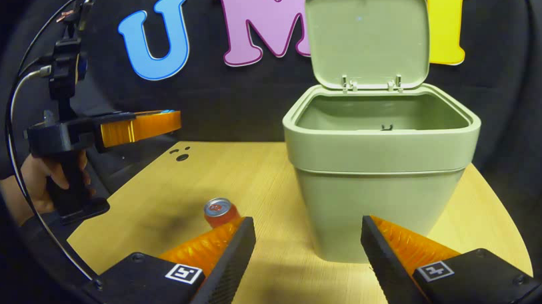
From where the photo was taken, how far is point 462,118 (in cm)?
15.1

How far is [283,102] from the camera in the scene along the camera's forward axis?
0.615 meters

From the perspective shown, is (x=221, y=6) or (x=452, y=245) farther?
(x=221, y=6)

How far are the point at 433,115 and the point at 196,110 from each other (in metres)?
0.708

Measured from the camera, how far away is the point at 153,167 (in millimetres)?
778

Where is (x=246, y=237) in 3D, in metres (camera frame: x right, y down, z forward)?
(-0.018, 0.063, 0.129)

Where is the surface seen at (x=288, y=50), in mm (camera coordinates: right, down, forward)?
(37, -292, 487)

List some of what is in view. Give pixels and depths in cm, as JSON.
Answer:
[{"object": "smooth green bin", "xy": [379, 152], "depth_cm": 16.6}]

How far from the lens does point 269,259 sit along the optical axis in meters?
0.359

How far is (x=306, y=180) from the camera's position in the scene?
0.219 metres

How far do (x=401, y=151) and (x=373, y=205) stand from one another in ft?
0.268

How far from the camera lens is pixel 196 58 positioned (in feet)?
1.835

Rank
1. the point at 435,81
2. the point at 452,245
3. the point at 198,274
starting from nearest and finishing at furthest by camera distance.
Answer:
the point at 198,274
the point at 452,245
the point at 435,81

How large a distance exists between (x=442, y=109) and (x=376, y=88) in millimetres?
118

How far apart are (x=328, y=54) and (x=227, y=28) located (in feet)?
1.110

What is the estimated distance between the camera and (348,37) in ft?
0.870

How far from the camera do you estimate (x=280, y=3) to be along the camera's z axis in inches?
15.62

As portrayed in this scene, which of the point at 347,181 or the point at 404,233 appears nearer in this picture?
the point at 404,233
